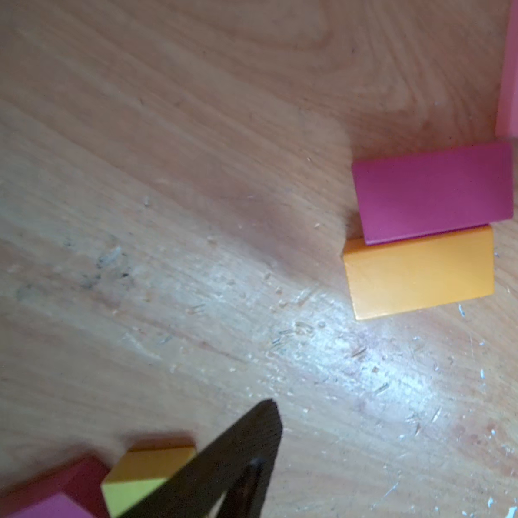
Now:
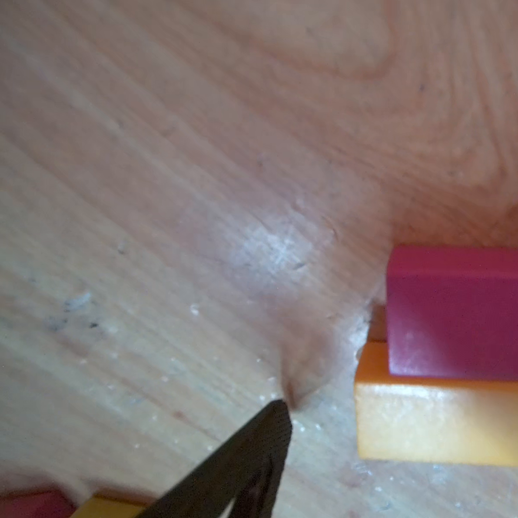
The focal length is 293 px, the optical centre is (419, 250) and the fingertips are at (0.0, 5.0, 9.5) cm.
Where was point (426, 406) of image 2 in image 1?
[395, 265]
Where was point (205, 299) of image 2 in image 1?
[218, 232]
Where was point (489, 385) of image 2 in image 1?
[433, 237]
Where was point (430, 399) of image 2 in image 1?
[397, 258]
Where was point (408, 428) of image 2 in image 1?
[386, 286]
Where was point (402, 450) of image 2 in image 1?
[385, 306]
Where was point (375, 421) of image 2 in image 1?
[363, 288]
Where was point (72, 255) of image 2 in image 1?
[104, 215]
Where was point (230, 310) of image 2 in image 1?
[239, 237]
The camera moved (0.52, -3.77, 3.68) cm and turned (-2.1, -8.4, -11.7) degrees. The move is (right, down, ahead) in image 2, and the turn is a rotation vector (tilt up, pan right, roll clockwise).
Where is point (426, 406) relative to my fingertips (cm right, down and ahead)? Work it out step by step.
Same point in image 1: (395, 265)
Lens distortion: small
Without the rotation = (395, 265) rotated by (2.1, 8.4, 11.7) degrees = (436, 253)
Parallax in y = 253 - 406 = -153 px
Pixels from centre = 253 - 250 = 3 px
Depth = (focal length * move down - pixels from centre * move ahead) / parallax = (293 * (-3.77) - 3 * 3.68) / (-153) = (-1104.61 - 11.04) / (-153) = -1115.65 / (-153) = 7.3 cm
Right of the camera ~ 0.2 cm
Down from the camera ~ 3.6 cm
Offset = (right, down, depth) - fingertips = (0.2, 3.6, 7.3) - (0.0, 5.0, 9.5) = (0.2, -1.4, -2.2) cm
Between the fingers? no
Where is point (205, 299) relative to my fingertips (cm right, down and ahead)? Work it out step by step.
Same point in image 1: (218, 232)
Lens distortion: small
Without the rotation = (218, 232) rotated by (2.1, 8.4, 11.7) degrees = (283, 190)
Parallax in y = 190 - 299 = -109 px
Pixels from centre = 190 - 250 = -60 px
Depth = (focal length * move down - pixels from centre * move ahead) / parallax = (293 * (-3.77) - (-60) * 3.68) / (-109) = (-1104.61 - (-220.8)) / (-109) = -883.81 / (-109) = 8.1 cm
Right of the camera = (x - centre x) * depth / focal length = (205 - 419) * 8.1 / 293 = -5.9 cm
Down from the camera = (y - centre y) * depth / focal length = (299 - 250) * 8.1 / 293 = 1.4 cm
Offset = (right, down, depth) - fingertips = (-5.9, 1.4, 8.1) - (0.0, 5.0, 9.5) = (-5.9, -3.6, -1.4) cm
Between the fingers? no
